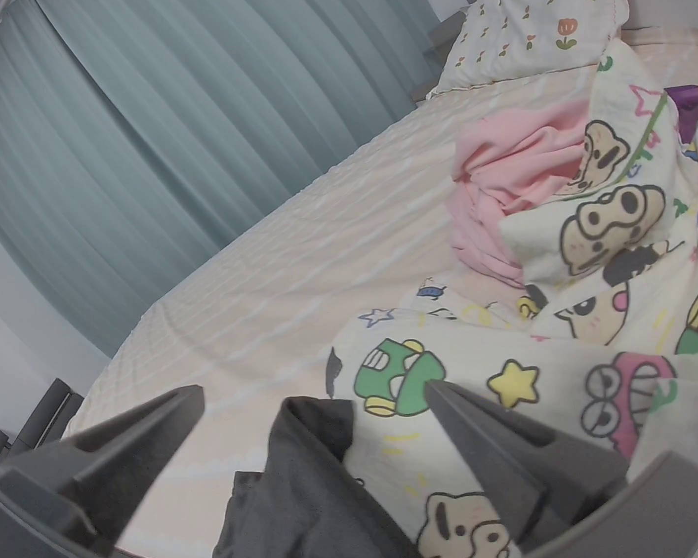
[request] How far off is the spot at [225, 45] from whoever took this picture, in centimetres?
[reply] It's 78.8cm away.
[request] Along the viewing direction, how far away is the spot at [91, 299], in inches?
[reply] About 52.7in.
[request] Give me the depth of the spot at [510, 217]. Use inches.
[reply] Somewhere near 4.2in.
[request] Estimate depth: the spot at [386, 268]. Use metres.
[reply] About 0.273m from the camera.
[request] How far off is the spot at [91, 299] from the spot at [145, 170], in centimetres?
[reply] Estimated: 120.8cm.
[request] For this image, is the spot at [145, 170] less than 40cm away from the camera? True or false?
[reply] False
